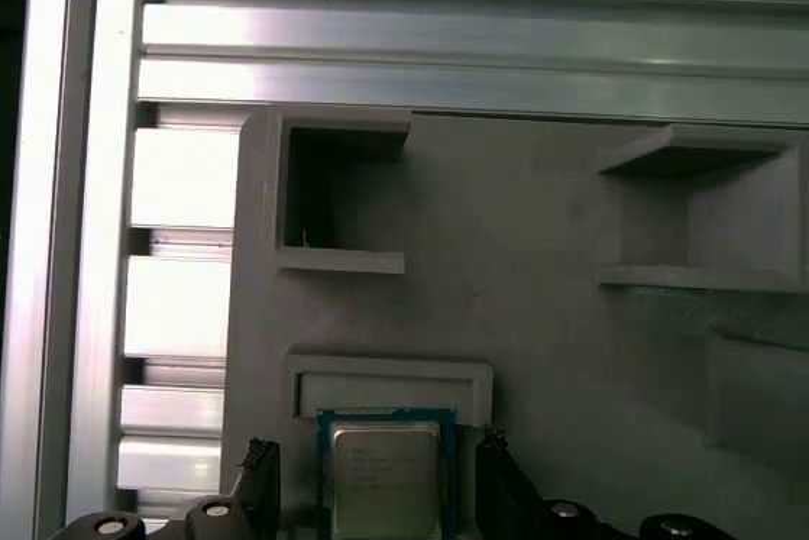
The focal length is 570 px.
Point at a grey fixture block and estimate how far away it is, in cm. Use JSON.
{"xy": [711, 197], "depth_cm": 15.7}
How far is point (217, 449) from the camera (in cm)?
17.4
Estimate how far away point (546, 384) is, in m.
0.17
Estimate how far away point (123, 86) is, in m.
0.18
